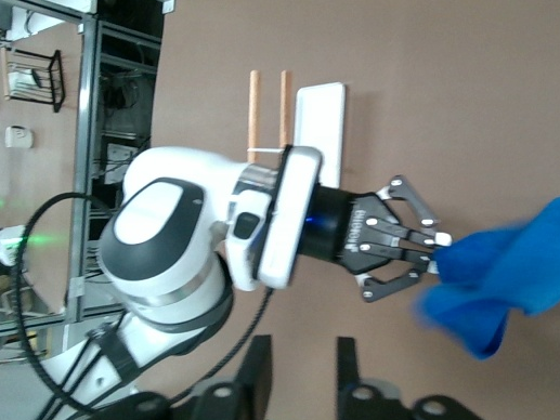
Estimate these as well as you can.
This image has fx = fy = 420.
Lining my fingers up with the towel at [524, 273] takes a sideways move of 8 inches right.
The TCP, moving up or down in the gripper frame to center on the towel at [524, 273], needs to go 1 inch down.
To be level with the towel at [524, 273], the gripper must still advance 9 inches.
